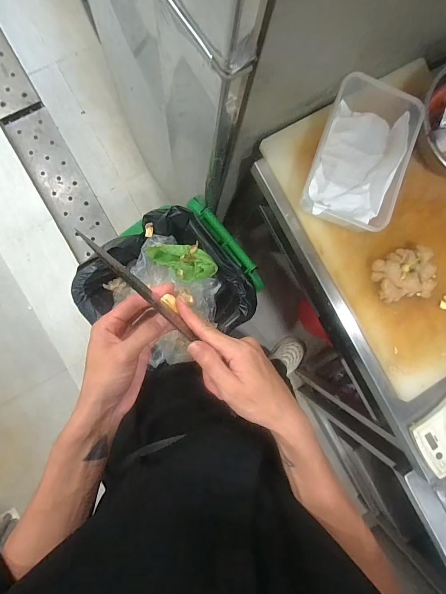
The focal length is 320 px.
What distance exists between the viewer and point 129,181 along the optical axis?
139.7cm

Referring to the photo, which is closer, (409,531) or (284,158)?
(284,158)

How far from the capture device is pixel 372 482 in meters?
1.16

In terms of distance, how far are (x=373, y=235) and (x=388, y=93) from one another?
26.3cm

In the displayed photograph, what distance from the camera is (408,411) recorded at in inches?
25.81

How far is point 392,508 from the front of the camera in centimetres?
111.9

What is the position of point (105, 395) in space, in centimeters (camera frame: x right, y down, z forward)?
(-11.9, 10.1, 32.6)

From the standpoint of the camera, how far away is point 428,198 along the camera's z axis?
66.1 cm

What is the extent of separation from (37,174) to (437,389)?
158.0 centimetres

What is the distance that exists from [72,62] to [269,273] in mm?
1253

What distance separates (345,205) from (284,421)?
451mm

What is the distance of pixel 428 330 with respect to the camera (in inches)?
25.51

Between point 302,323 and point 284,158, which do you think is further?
point 302,323

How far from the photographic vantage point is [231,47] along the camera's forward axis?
0.37 metres

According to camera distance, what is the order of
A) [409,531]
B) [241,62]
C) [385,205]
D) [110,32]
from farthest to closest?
[409,531] > [110,32] > [385,205] > [241,62]

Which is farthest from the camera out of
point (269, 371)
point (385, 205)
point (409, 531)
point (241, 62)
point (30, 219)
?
point (30, 219)

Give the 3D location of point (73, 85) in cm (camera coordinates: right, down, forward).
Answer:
(-65.3, -92.0, 139.1)

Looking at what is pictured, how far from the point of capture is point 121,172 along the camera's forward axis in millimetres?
1394

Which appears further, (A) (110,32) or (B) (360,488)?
(B) (360,488)

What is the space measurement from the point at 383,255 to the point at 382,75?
363mm

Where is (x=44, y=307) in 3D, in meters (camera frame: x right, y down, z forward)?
(-0.764, 0.047, 1.368)

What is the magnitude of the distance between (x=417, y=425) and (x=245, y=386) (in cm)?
52.3

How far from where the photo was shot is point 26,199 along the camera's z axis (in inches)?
52.29
